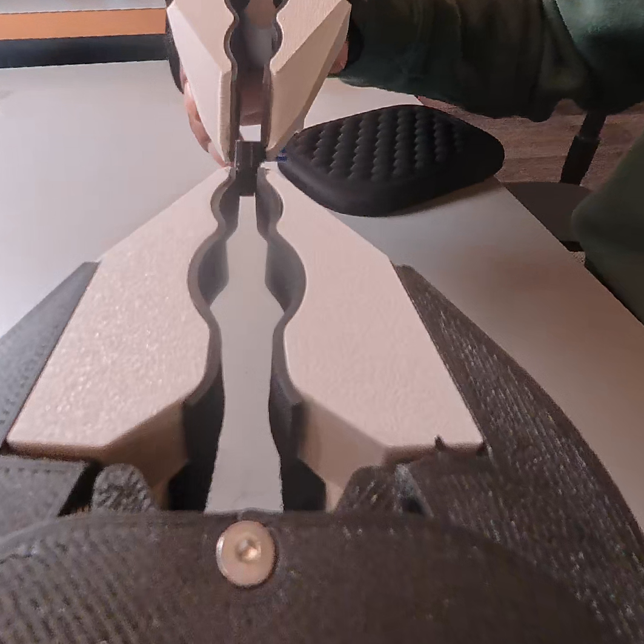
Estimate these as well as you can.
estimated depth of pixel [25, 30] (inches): 20
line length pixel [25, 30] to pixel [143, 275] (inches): 25
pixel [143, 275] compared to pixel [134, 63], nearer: pixel [143, 275]
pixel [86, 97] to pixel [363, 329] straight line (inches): 21
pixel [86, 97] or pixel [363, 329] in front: pixel [363, 329]
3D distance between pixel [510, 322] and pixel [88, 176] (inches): 13
